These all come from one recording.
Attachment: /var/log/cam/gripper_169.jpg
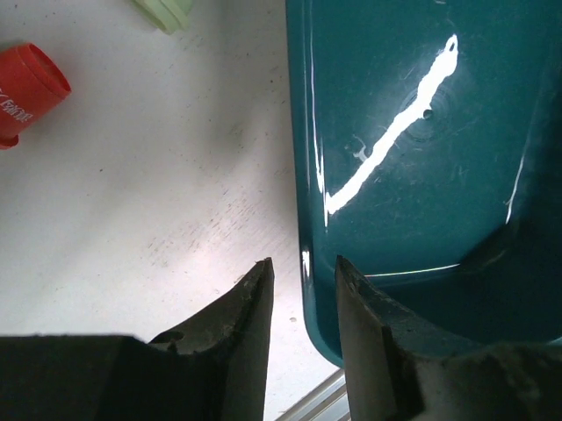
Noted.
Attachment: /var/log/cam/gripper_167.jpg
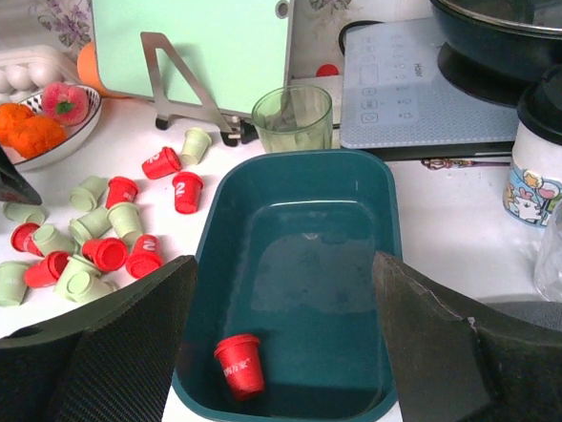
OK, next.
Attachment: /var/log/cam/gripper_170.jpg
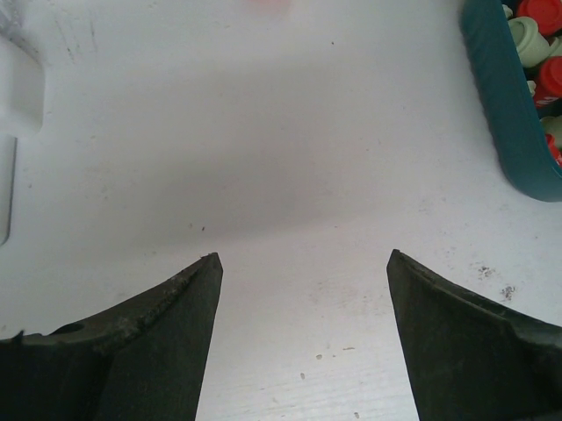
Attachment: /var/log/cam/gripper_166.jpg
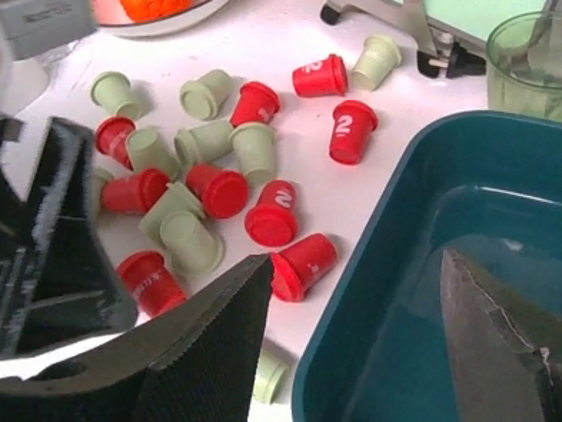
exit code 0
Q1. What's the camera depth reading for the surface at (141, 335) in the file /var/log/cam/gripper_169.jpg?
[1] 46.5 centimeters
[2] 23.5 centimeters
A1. [2]

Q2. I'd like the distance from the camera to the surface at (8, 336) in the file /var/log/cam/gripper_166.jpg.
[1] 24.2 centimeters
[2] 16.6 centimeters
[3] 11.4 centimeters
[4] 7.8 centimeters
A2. [1]

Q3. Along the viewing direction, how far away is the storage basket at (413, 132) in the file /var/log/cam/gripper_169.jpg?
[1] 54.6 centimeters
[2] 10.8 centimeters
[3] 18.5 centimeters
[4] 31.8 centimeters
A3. [3]

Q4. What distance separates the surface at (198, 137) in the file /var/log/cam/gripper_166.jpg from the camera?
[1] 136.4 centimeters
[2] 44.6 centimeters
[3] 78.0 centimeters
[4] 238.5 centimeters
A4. [2]

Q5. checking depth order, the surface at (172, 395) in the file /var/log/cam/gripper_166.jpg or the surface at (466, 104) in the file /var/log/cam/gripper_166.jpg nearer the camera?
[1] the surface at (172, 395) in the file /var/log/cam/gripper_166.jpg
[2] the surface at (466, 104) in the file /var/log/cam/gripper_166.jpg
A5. [1]

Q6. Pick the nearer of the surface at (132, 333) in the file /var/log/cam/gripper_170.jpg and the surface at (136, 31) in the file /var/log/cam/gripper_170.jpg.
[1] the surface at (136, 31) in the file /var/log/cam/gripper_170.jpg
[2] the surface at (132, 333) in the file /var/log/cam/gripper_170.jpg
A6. [2]

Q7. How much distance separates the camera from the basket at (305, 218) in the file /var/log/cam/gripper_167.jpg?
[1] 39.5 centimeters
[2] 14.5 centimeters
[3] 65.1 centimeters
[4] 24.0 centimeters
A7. [1]

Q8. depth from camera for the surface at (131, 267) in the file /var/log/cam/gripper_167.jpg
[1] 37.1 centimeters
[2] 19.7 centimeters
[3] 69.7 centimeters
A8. [1]

